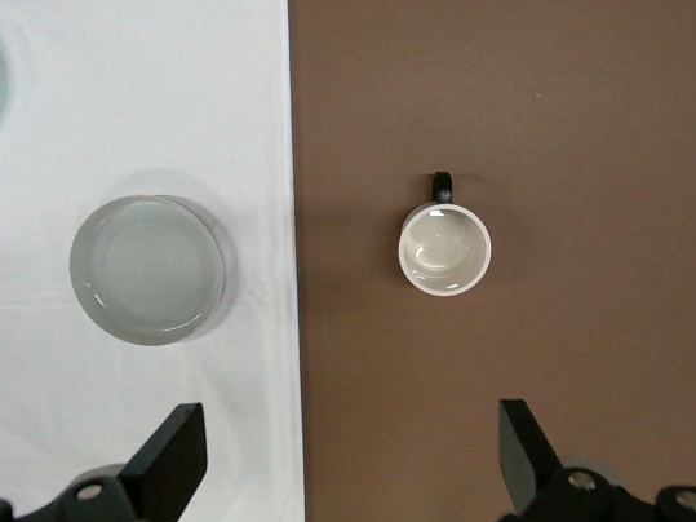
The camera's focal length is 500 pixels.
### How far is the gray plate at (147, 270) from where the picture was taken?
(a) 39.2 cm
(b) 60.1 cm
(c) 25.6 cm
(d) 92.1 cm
(b) 60.1 cm

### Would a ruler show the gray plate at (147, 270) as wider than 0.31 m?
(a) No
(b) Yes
(a) No

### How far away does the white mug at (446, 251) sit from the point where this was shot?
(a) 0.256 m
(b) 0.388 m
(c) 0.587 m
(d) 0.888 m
(c) 0.587 m

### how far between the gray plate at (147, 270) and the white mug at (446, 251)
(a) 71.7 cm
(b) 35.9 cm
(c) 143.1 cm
(b) 35.9 cm

